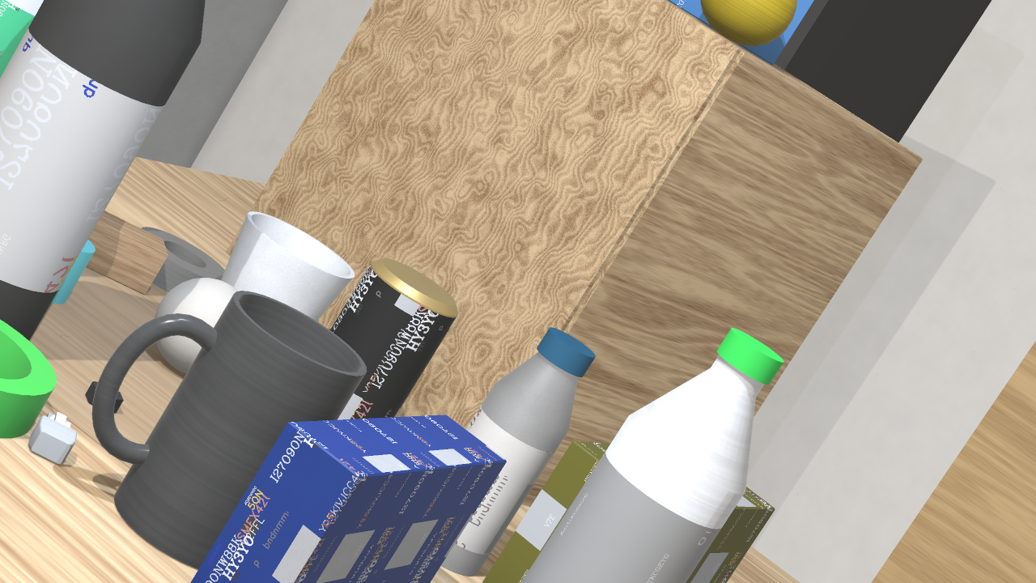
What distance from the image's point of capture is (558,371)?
109.5 centimetres

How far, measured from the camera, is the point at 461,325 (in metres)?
1.296

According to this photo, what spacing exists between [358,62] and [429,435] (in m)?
0.518

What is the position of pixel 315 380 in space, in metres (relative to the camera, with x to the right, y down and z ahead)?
(-0.090, 0.040, 0.897)

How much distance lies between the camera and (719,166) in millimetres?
1247

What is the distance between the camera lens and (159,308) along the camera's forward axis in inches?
44.94

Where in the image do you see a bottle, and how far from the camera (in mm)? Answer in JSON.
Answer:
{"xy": [522, 437], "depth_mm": 1091}

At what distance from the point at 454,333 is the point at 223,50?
3.486m

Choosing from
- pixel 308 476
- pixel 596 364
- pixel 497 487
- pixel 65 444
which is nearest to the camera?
pixel 308 476

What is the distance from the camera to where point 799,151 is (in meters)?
1.287

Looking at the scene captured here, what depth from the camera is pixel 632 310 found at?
1269 millimetres

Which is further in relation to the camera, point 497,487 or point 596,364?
point 596,364

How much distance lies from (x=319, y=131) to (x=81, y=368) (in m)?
0.403

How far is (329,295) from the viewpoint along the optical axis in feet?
4.064

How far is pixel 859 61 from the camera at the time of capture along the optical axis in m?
2.341

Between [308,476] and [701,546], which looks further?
[701,546]

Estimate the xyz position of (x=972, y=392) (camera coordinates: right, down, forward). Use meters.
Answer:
(0.784, 0.174, 3.480)

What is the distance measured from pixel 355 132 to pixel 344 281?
195mm
